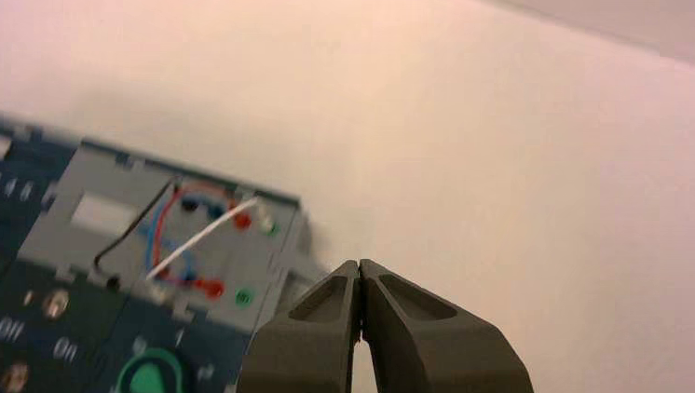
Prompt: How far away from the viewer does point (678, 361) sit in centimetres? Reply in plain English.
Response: Its depth is about 35.7 centimeters.

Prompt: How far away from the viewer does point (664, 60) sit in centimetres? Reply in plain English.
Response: Its depth is about 48.5 centimeters.

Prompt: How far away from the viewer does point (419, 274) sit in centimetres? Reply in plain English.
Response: Its depth is about 38.2 centimeters.

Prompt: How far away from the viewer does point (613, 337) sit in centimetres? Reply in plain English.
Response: Its depth is about 36.4 centimeters.

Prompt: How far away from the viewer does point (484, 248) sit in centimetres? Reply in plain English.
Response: Its depth is about 39.3 centimeters.

